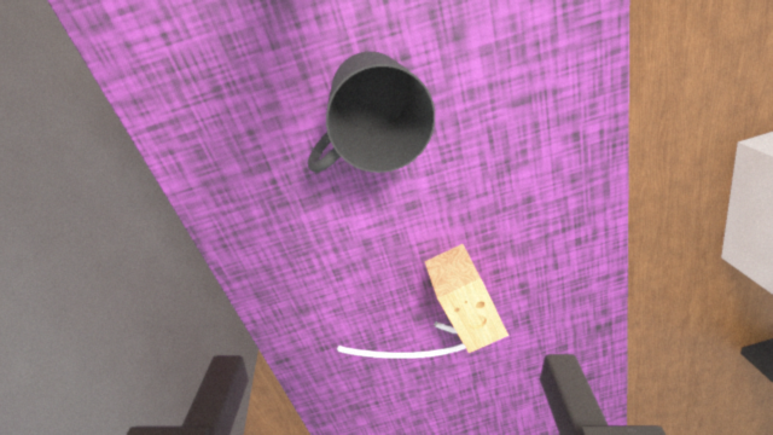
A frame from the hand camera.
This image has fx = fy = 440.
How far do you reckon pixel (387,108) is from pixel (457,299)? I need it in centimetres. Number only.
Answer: 22
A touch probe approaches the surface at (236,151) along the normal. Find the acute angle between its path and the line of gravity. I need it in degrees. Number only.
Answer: 0
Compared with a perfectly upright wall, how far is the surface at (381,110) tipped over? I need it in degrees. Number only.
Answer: 90
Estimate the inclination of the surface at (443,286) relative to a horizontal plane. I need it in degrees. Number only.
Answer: 90
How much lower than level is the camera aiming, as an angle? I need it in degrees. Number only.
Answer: 60
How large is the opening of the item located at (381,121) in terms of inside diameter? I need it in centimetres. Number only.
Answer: 9
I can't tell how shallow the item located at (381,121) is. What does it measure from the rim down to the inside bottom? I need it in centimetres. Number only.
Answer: 10
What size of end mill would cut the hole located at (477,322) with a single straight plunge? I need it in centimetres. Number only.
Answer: 2
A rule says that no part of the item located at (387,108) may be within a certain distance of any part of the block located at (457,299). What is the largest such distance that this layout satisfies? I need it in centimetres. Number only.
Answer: 18
